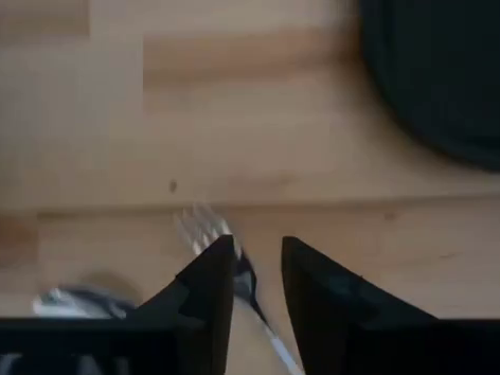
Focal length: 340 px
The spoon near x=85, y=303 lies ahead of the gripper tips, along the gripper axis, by 55 millimeters.
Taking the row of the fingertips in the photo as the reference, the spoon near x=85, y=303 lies below it.
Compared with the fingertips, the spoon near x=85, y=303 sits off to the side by 88 millimeters to the left.
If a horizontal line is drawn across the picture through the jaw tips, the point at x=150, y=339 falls below it.
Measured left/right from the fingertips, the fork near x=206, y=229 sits 23 millimeters to the left.
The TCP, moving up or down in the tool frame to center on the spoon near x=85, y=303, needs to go 62 millimeters down.
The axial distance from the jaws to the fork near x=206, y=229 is 69 millimeters.
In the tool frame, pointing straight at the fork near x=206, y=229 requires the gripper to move down.
